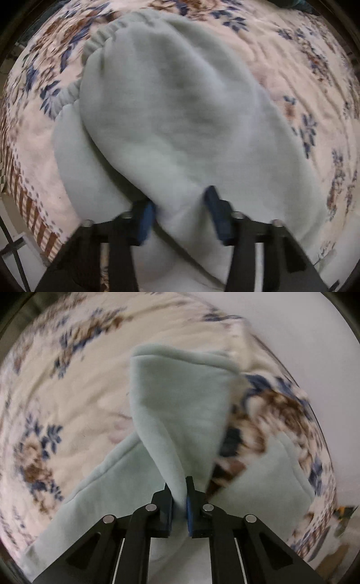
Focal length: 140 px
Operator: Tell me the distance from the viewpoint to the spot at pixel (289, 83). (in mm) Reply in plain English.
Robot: Looks like 177 millimetres.
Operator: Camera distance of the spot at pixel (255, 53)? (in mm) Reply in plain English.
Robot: About 173 millimetres.
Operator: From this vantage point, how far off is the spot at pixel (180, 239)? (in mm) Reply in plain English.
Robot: Maybe 147 millimetres.
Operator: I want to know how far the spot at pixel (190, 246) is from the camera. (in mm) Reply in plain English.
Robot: 146 millimetres or so.
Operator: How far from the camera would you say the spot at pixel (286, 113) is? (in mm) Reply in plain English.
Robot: Depth: 177 millimetres.
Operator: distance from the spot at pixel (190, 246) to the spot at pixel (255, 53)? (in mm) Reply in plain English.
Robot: Best guess: 324 millimetres.
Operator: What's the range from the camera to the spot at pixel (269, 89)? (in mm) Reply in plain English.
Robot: Looks like 176 millimetres.
